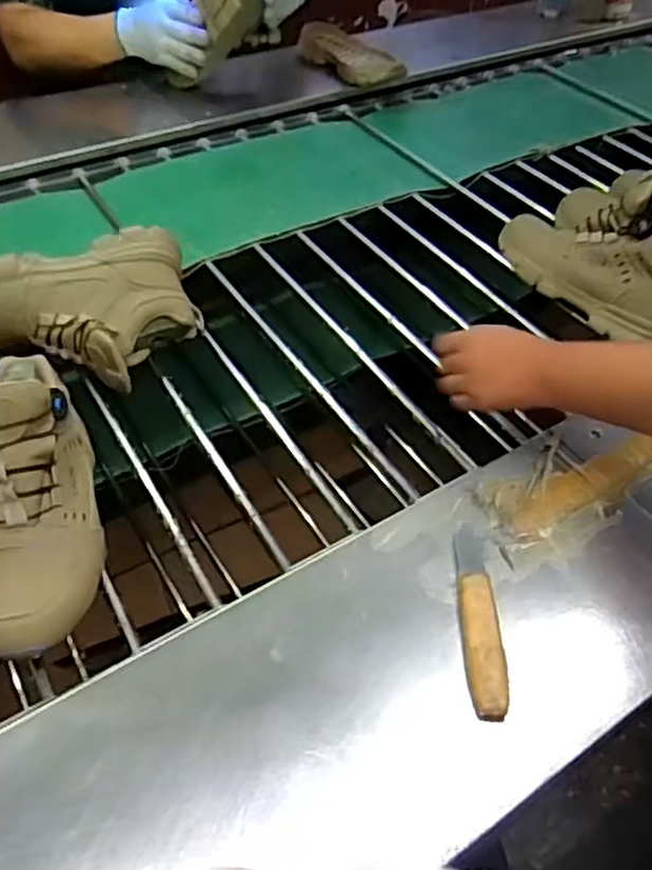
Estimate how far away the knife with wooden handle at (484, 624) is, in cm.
54.3
